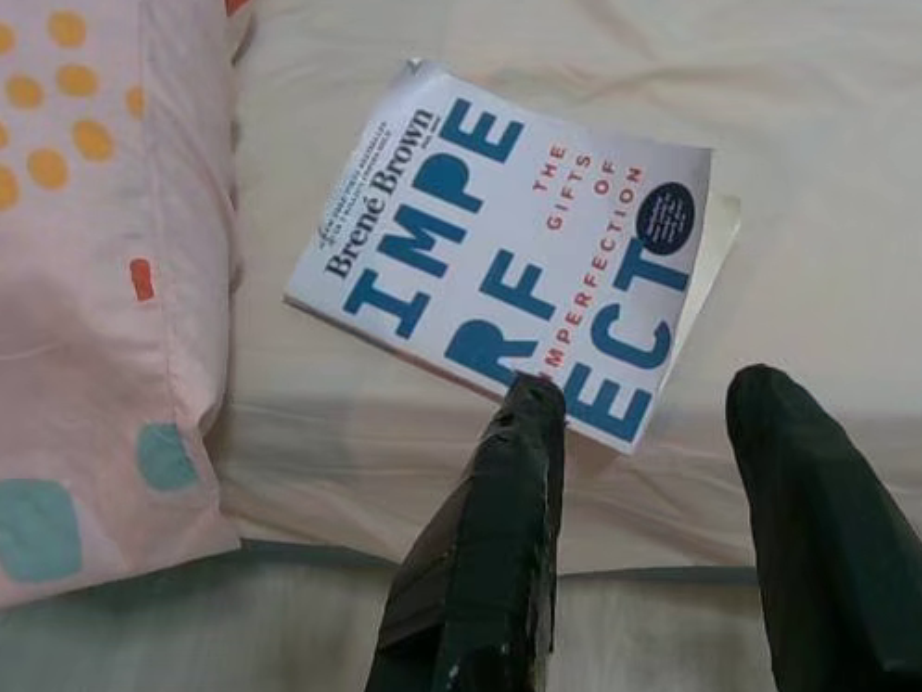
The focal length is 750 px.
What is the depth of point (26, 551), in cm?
31.6
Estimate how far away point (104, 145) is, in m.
0.306
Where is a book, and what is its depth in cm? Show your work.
Location: (499, 242)
Edges: (457, 378), (573, 125)
Apparent size = √((573 - 457)² + (378 - 125)²) = 278 px
Physical size ≈ 14.8 cm
Distance from the camera = focal length · physical size / apparent size = 750 · 14.8 / 278 = 39.9 cm
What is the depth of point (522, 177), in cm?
39.5
